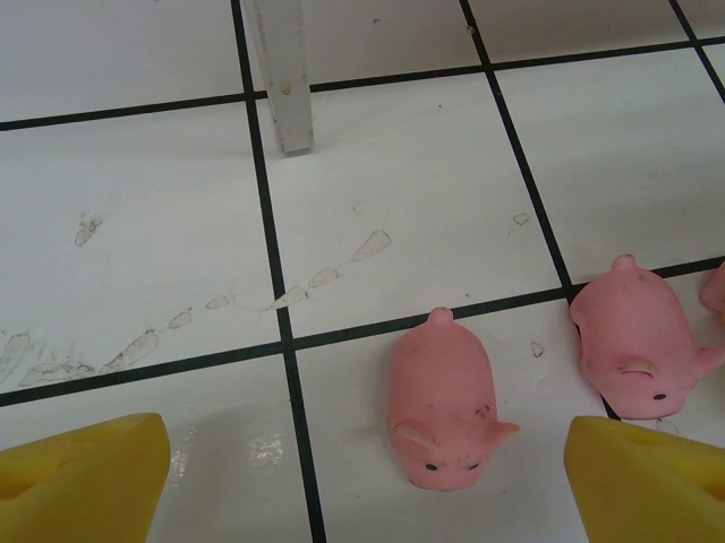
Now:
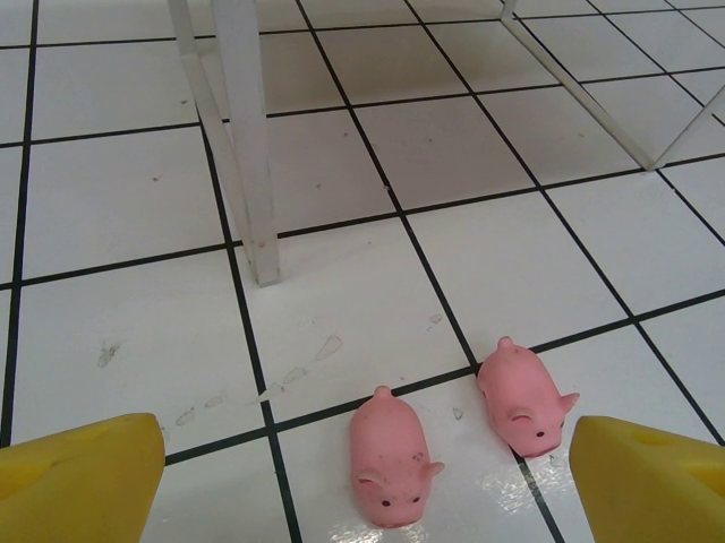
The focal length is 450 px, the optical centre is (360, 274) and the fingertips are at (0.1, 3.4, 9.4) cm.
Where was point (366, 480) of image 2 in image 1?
[407, 438]
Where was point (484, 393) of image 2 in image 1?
[577, 326]
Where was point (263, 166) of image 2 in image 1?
out of view
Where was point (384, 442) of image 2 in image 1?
[437, 388]
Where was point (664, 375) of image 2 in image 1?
out of view
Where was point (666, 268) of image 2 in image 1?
out of view
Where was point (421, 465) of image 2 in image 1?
[486, 424]
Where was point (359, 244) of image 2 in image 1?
[425, 108]
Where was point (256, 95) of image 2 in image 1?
out of view
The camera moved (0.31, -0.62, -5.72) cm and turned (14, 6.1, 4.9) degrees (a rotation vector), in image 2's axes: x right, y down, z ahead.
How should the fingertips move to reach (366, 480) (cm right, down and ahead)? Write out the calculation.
In image 1: (407, 438)
Lens distortion: small
With the camera's turn undone = (407, 438) rotated by (-14, -6.1, -4.9) degrees = (382, 572)
Disparity in y = 572 - 480 = 92 px
Pixels from centre = 572 - 274 = 298 px
Depth = (focal length * move down - pixels from centre * move ahead) / disparity = (450 * (-0.62) - 298 * (-5.72)) / 92 = (-279 - (-1704.56)) / 92 = 1425.56 / 92 = 15.5 cm
Right of the camera = (x - centre x) * depth / focal length = (366 - 360) * 15.5 / 450 = 0.2 cm
Down from the camera = (y - centre y) * depth / focal length = (480 - 274) * 15.5 / 450 = 7.1 cm
From the fingertips = (right, down, depth) - fingertips = (0.2, 7.1, 15.5) - (0.1, 3.4, 9.4) = (0.1, 3.7, 6.1) cm
Between the fingers? no
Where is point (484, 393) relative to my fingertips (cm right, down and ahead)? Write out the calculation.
In image 1: (577, 326)
Lens distortion: small
With the camera's turn undone = (577, 326) rotated by (-14, -6.1, -4.9) degrees = (539, 420)
Disparity in x = 539 - 484 = 55 px
Pixels from centre = 539 - 360 = 179 px
Depth = (focal length * move right - pixels from centre * move ahead) / disparity = (450 * 0.31 - 179 * (-5.72)) / 55 = (139.5 - (-1023.88)) / 55 = 1163.38 / 55 = 21.2 cm
Right of the camera = (x - centre x) * depth / focal length = (484 - 360) * 21.2 / 450 = 5.8 cm
Down from the camera = (y - centre y) * depth / focal length = (393 - 274) * 21.2 / 450 = 5.6 cm
From the fingertips = (right, down, depth) - fingertips = (5.8, 5.6, 21.2) - (0.1, 3.4, 9.4) = (5.7, 2.2, 11.8) cm
Between the fingers? no
